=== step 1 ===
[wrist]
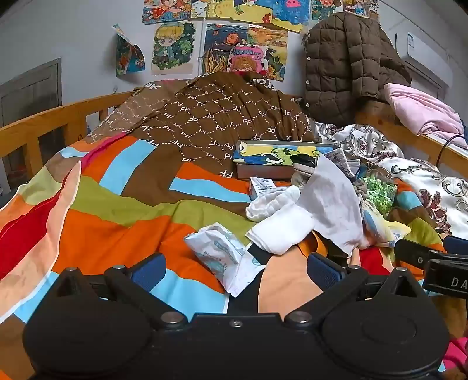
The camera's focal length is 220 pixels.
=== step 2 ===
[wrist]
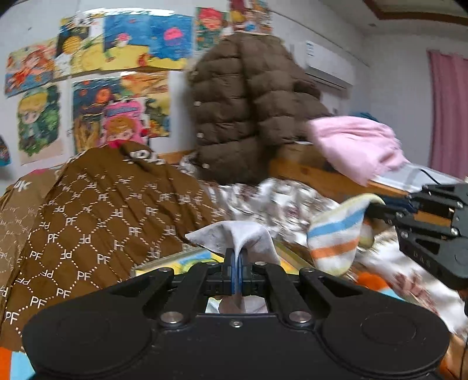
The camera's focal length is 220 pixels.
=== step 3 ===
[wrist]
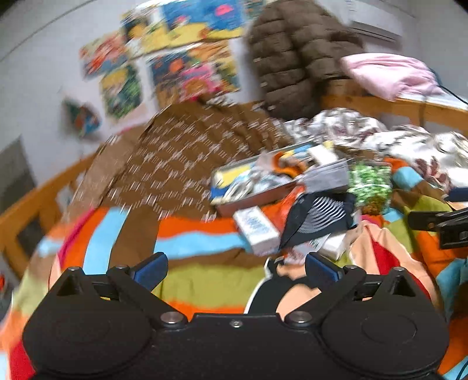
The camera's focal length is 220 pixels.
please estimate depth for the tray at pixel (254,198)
0.480 m
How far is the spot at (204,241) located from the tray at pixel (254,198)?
0.152 m
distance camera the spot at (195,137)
0.778 m
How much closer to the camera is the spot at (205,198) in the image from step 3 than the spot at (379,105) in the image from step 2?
1.664 m
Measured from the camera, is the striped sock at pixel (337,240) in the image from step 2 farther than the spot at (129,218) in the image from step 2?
no
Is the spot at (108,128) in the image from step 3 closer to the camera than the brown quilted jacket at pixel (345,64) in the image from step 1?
no
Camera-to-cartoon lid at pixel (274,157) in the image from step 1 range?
0.665 m
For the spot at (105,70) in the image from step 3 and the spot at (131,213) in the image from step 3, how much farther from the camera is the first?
0.520 m
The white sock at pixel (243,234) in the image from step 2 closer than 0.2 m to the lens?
yes
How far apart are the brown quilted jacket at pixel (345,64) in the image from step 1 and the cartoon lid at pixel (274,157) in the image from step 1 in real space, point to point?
0.677 m
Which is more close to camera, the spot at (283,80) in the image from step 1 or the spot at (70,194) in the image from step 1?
the spot at (70,194) in the image from step 1
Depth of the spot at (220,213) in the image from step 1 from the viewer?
0.330 m
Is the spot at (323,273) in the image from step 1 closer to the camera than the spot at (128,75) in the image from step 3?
yes
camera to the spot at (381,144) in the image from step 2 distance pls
0.587 m
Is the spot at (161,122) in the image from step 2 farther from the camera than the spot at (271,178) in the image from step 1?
yes
